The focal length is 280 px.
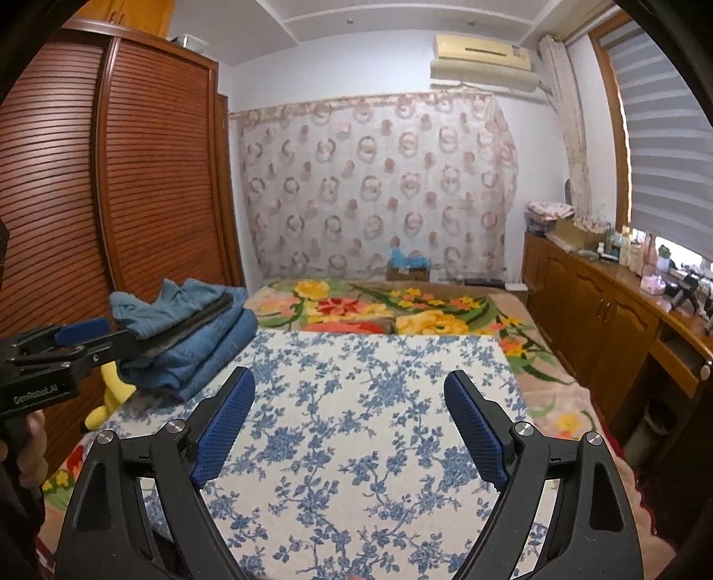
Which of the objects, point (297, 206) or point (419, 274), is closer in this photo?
point (419, 274)

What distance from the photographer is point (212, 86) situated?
1025 mm

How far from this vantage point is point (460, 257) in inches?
81.09

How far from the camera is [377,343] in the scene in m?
0.535

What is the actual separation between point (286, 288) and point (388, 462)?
4.464 feet

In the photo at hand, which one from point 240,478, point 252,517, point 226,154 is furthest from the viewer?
point 226,154

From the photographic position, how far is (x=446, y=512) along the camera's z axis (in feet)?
0.693

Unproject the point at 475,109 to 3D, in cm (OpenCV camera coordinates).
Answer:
(97.8, -144.0, 159.2)

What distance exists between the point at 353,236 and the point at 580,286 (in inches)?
67.28

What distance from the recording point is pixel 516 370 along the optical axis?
0.772 metres

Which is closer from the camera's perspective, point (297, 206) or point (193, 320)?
point (193, 320)

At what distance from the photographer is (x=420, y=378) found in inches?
16.92

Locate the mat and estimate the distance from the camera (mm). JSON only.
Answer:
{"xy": [357, 424], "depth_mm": 350}

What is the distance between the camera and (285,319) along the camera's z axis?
1.220m

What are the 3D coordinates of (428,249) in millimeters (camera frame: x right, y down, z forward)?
(635, -371, 2115)

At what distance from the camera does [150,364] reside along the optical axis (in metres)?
0.367

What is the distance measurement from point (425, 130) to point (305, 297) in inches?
60.64

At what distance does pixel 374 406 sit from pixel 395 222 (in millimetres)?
1902
